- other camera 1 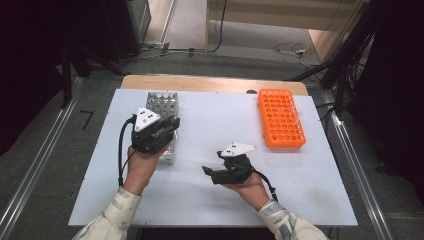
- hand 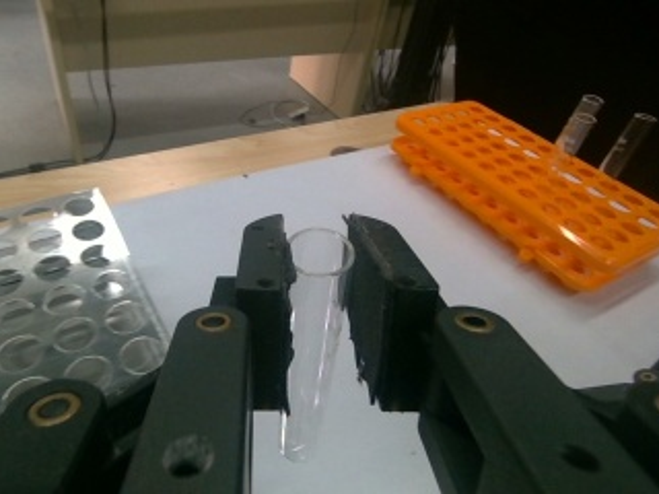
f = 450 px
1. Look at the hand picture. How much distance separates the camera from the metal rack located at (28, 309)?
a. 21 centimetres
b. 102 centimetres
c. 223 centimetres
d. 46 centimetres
a.
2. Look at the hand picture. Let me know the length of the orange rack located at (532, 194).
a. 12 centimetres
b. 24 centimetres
b.
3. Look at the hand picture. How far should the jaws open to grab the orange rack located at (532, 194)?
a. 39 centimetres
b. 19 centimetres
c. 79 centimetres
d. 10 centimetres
d.
